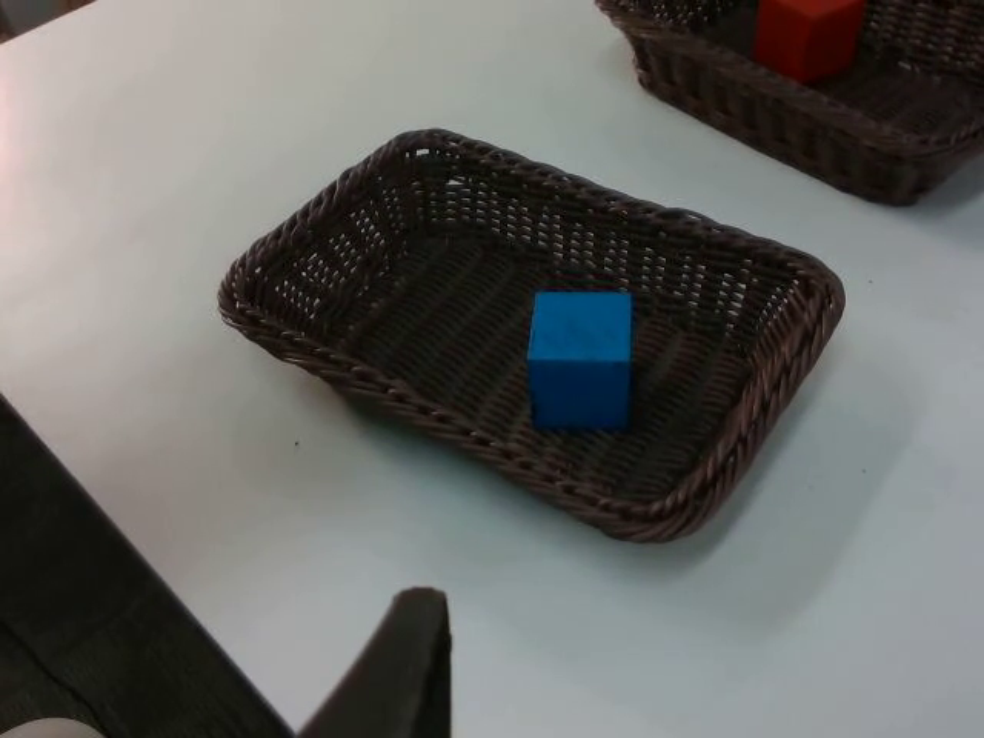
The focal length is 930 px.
the blue cube at x=580, y=359 width (real) (mm): 48
approx. length of the blue cube at x=580, y=359 (mm): 69
